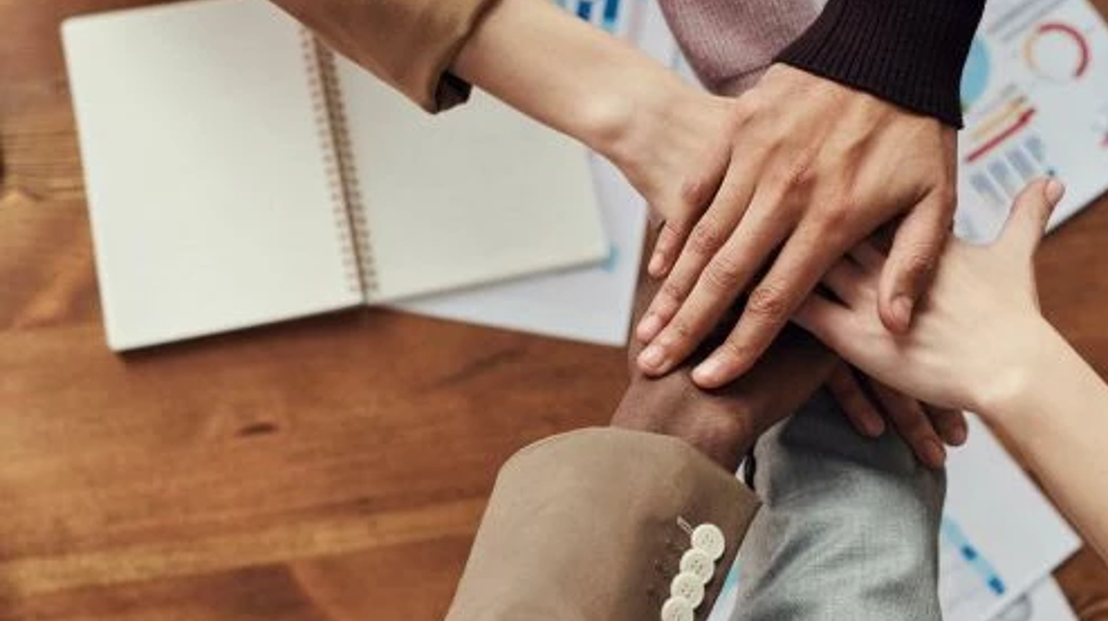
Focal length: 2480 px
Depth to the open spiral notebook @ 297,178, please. 1.33 m
